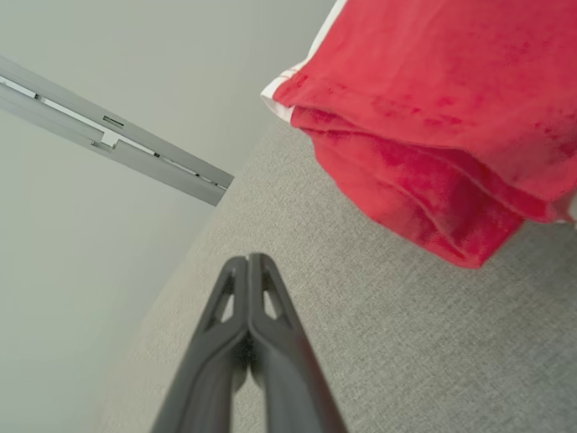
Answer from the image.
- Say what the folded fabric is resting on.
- A grey, textured surface.
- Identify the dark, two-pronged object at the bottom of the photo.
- It is the gripper, with its two fingers close together.
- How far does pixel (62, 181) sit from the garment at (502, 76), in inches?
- About 29.3 inches.
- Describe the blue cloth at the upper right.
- The cloth is red, not blue.
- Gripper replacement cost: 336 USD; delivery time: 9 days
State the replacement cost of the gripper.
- The gripper's replacement cost is 336 USD.
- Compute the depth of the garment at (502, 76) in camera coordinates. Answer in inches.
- About 4.6 inches.
